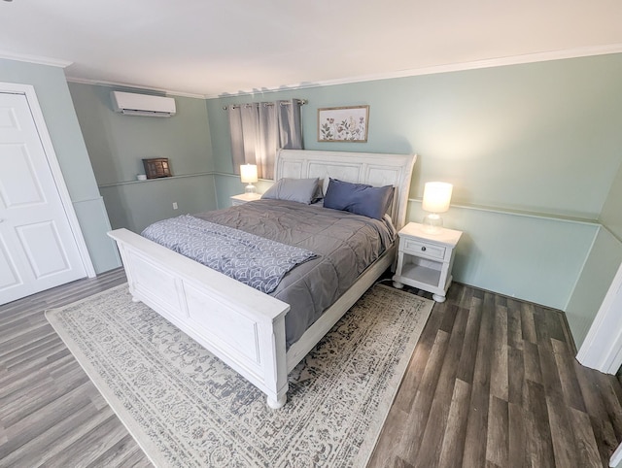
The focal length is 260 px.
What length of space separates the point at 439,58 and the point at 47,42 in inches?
123

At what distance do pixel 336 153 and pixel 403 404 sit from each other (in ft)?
8.62

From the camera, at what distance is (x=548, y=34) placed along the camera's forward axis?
1696 millimetres

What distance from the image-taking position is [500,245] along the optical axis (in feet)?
8.41

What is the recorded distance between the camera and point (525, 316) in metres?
2.37

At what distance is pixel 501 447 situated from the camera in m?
1.36

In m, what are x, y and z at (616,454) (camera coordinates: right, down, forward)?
(1.46, 1.06, 1.24)

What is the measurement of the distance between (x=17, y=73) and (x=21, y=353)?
93.4 inches

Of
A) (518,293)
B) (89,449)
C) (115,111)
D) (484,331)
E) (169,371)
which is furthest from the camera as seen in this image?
(115,111)

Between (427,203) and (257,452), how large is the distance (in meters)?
2.33

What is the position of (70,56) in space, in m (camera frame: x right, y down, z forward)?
(-2.13, -1.57, 2.30)

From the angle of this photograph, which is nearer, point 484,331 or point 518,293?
point 484,331

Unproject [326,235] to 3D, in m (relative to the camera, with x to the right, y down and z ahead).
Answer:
(0.13, 0.01, 2.18)

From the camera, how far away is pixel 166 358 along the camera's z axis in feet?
6.27

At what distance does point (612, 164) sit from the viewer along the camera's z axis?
2.04 m

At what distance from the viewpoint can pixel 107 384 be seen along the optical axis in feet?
5.63

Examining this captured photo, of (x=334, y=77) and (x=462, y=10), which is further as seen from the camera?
(x=334, y=77)

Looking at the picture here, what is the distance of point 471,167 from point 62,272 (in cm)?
446

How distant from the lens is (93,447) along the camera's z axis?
1.38 metres

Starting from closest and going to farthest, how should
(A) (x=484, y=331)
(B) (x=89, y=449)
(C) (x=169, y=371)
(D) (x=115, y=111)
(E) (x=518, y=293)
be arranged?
1. (B) (x=89, y=449)
2. (C) (x=169, y=371)
3. (A) (x=484, y=331)
4. (E) (x=518, y=293)
5. (D) (x=115, y=111)

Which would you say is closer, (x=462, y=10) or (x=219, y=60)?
(x=462, y=10)

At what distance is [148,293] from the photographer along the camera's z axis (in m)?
2.31

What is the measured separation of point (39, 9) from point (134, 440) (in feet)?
7.96
